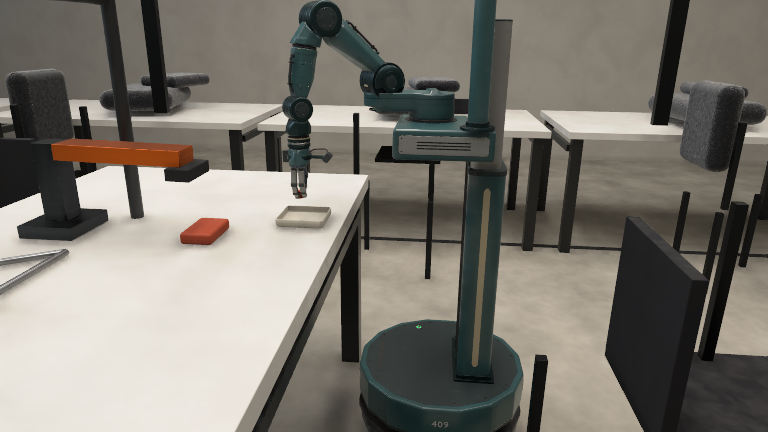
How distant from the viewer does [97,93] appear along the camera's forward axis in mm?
6127

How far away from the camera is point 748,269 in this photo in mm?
3095

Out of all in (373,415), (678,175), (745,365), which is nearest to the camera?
(745,365)

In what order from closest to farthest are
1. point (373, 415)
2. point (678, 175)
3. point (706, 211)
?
point (373, 415), point (706, 211), point (678, 175)

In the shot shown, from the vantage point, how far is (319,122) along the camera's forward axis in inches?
129.26

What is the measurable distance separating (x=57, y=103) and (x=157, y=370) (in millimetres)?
2874

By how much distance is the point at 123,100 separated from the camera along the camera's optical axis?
1412mm

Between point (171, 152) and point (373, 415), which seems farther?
point (373, 415)

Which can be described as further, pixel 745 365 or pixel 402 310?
pixel 402 310

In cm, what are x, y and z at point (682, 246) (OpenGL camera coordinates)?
(188.3, -19.2, -342.7)

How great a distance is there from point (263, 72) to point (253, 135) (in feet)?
8.633

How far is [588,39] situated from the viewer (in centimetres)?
544.9

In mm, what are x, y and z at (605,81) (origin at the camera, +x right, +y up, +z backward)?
(2265, 1376, -5557)

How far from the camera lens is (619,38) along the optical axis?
17.776 ft

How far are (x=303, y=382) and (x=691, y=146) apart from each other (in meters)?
2.266

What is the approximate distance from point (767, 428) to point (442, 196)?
3.359 metres

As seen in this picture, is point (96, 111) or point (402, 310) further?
point (96, 111)

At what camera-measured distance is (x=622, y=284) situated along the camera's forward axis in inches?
51.34

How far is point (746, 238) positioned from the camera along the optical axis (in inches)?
121.00

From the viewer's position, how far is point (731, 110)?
2.540m

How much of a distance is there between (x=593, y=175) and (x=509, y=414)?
4011mm

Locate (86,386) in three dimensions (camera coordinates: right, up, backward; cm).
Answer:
(-43.6, -25.0, -79.7)

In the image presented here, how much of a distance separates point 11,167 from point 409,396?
5.972 feet
